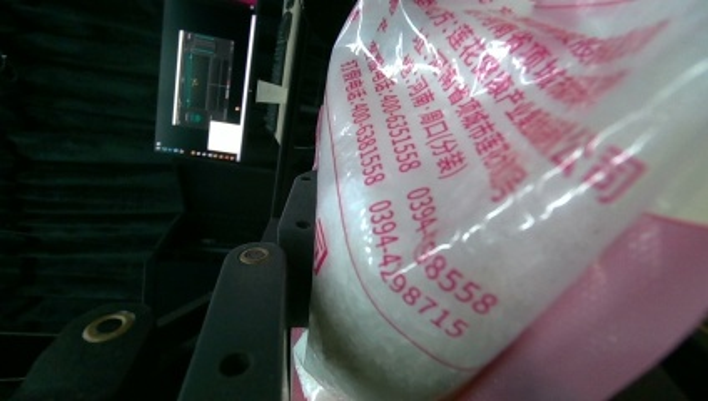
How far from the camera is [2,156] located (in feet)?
6.94

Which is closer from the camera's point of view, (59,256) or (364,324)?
(364,324)

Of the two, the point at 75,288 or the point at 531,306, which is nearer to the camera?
the point at 531,306

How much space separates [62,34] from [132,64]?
0.37 m

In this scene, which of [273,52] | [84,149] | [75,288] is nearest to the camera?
[273,52]

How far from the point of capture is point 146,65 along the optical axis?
6.903 feet

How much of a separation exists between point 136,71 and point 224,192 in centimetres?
87.4

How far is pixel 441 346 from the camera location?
66 millimetres

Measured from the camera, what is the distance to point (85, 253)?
2.34 metres

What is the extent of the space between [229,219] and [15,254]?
139.1cm

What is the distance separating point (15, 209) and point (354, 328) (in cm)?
296.5

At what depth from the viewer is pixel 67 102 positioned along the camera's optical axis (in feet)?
6.89

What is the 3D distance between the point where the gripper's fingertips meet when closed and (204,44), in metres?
2.02

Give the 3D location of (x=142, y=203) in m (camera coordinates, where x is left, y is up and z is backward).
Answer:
(1.354, -0.013, -2.310)

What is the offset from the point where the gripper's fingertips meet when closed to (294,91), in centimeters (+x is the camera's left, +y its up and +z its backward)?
(21.1, 37.4, -111.7)

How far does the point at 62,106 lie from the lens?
2100mm

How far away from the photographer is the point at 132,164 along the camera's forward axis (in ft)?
7.36

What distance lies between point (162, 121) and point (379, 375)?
2.10m

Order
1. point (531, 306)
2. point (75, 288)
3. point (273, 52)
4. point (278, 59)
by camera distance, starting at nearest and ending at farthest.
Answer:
point (531, 306)
point (278, 59)
point (273, 52)
point (75, 288)

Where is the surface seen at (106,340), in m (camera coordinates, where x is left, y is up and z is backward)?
(0.043, -0.024, -0.062)

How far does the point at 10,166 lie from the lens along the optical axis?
7.007 ft

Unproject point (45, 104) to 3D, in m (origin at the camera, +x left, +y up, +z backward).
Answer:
(1.788, 0.560, -2.086)

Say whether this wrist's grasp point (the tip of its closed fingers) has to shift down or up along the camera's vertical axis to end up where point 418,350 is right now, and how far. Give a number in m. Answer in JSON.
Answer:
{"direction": "down", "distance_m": 0.026}

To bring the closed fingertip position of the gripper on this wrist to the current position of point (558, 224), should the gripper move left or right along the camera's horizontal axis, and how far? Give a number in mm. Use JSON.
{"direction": "right", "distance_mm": 23}

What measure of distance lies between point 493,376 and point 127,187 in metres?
2.65

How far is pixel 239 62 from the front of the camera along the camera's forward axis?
1845 mm
